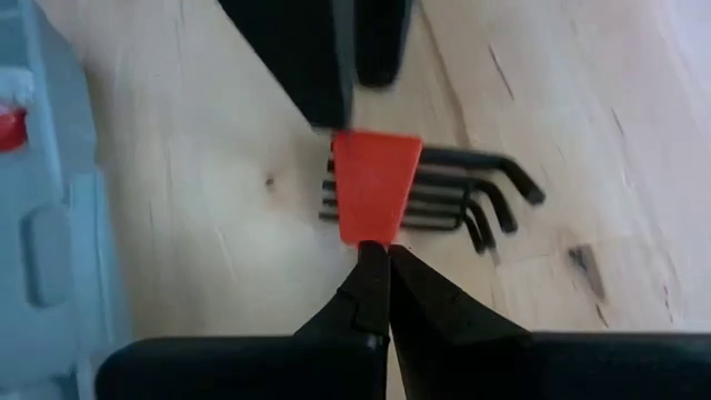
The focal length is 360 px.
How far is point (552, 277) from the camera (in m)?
0.110
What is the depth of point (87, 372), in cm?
8.7
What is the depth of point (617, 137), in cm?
11.9
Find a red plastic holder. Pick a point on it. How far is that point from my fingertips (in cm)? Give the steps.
Where the fingertips would meet: at (390, 261), depth ≈ 10.9 cm
Red plastic holder: at (376, 157), depth ≈ 11.4 cm
Ahead = object depth - fingertip depth = 11.4 - 10.9 = 0.5 cm
Right of the fingertips ≈ -0.4 cm
Down from the fingertips ≈ -3.2 cm
Total distance = √(ahead² + right² + down²) = √(0.5² + (-0.4)² + (-3.2)²) = 3.3 cm
